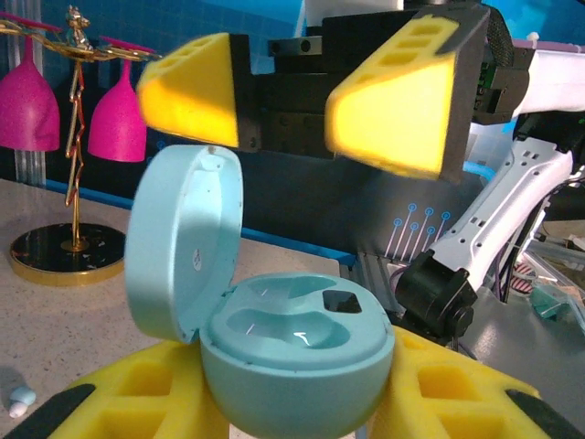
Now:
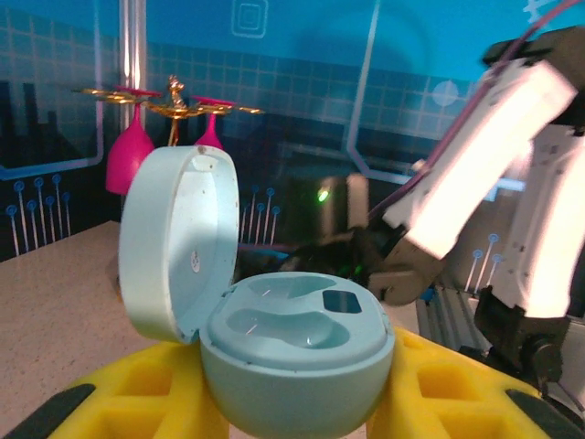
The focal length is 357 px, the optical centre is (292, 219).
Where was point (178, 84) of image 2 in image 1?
[81, 19]
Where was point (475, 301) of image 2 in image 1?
[393, 266]
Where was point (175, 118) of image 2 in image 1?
[79, 61]
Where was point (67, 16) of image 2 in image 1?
out of view
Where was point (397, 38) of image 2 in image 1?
out of view
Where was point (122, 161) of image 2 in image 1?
[10, 108]
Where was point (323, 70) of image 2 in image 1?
[254, 23]
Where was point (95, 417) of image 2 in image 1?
on the gripper
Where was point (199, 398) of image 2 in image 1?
on the gripper
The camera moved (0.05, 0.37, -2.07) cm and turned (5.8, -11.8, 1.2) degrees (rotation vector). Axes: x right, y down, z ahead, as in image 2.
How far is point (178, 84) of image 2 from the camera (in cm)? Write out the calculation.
Same point in image 1: (81, 19)
Lens distortion: small
With the camera's turn undone = (81, 19) rotated by (-5.8, 11.8, -1.2) degrees = (174, 82)
Parallax in x = 174 - 178 = -4 px, too small to triangulate
Estimated depth ≈ 49.4 cm
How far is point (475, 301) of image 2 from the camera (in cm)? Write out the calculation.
Same point in image 1: (393, 266)
Lens distortion: small
With the camera's turn undone = (393, 266) rotated by (-5.8, 11.8, -1.2) degrees = (483, 306)
Parallax in x = 483 - 475 = 8 px, too small to triangulate
Estimated depth ≈ 69.7 cm
